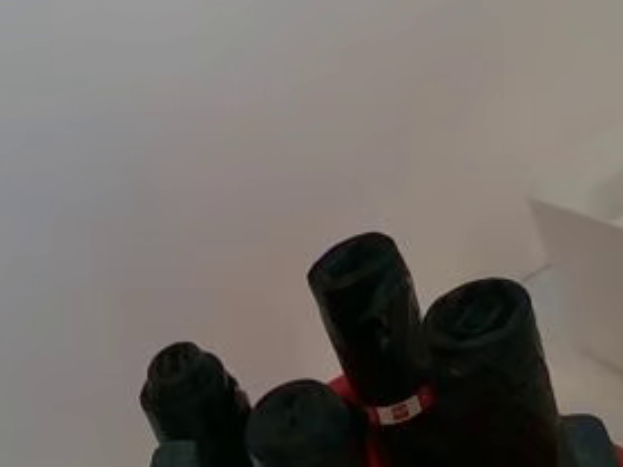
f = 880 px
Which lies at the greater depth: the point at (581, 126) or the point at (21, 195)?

the point at (581, 126)

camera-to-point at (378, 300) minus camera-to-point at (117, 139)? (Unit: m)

-0.109 m

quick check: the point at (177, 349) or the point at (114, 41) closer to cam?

the point at (177, 349)

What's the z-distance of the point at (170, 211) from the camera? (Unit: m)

0.516 m

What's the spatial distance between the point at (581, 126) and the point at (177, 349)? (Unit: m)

0.385 m

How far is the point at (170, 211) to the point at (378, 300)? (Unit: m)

0.178 m

